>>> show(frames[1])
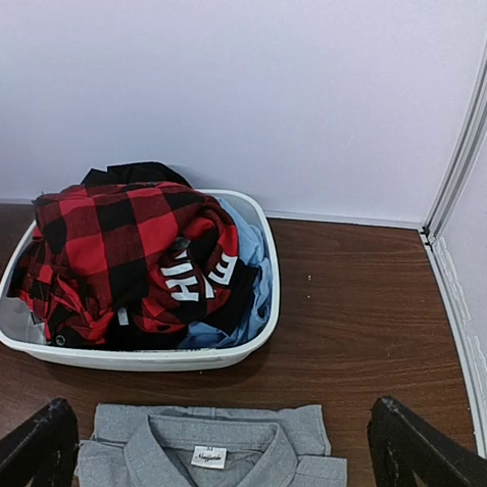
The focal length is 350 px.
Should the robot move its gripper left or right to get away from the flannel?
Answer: Right.
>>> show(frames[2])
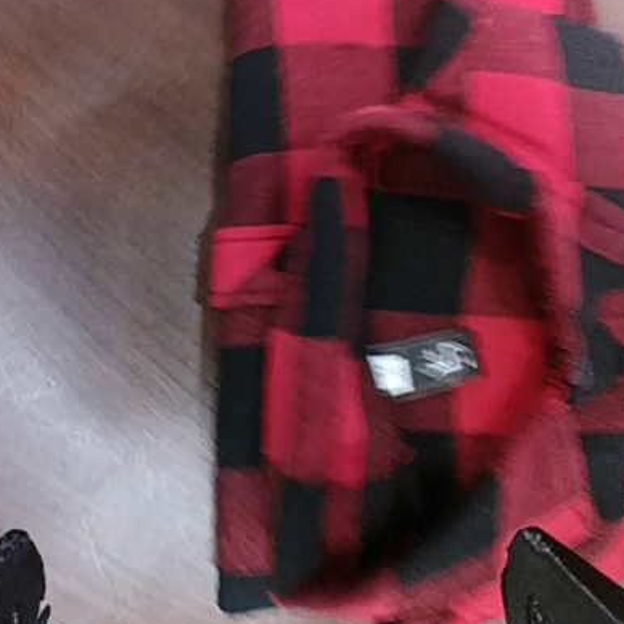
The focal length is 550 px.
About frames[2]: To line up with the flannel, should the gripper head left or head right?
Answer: Right.
